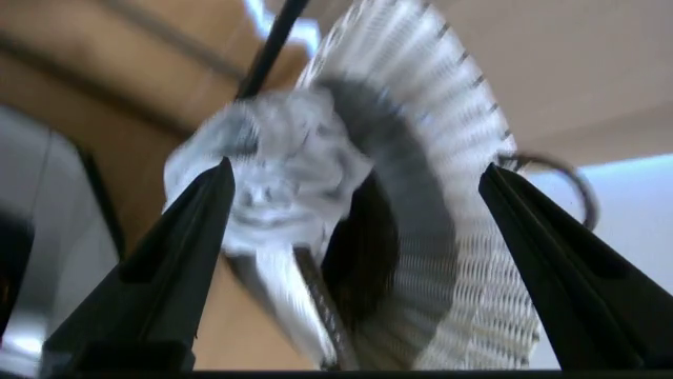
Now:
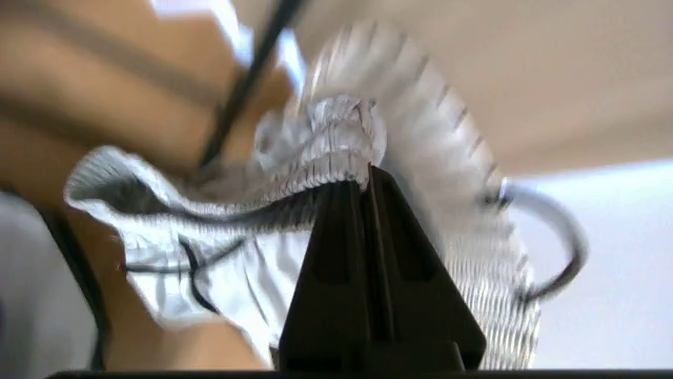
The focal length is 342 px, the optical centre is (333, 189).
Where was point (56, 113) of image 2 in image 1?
[83, 74]
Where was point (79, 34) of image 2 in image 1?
[109, 0]
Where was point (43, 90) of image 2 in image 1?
[73, 51]
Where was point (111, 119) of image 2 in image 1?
[136, 84]
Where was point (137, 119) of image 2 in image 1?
[160, 85]
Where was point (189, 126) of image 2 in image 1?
[210, 96]
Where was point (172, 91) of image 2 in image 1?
[195, 60]
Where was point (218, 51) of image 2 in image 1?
[240, 25]
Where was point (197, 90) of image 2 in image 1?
[218, 61]
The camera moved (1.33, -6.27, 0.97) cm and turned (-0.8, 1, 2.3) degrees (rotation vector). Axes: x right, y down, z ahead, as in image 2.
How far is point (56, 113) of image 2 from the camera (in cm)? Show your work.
Match in image 1: (83, 74)
Lens distortion: small
Without the rotation = (83, 74) rotated by (0.8, -1, -2.3) degrees = (68, 78)
Parallax in y = 78 - 113 = -35 px
Pixels from centre = 78 - 189 = -111 px
Depth = (focal length * move down - pixels from centre * move ahead) / parallax = (342 * (-6.27) - (-111) * 0.97) / (-35) = (-2144.34 - (-107.67)) / (-35) = -2036.67 / (-35) = 58.2 cm
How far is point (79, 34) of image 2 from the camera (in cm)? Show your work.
Match in image 1: (109, 0)
Lens distortion: small
Without the rotation = (109, 0) rotated by (0.8, -1, -2.3) degrees = (91, 1)
Parallax in y = 1 - 34 = -33 px
Pixels from centre = 1 - 189 = -188 px
Depth = (focal length * move down - pixels from centre * move ahead) / parallax = (342 * (-6.27) - (-188) * 0.97) / (-33) = (-2144.34 - (-182.36)) / (-33) = -1961.98 / (-33) = 59.5 cm
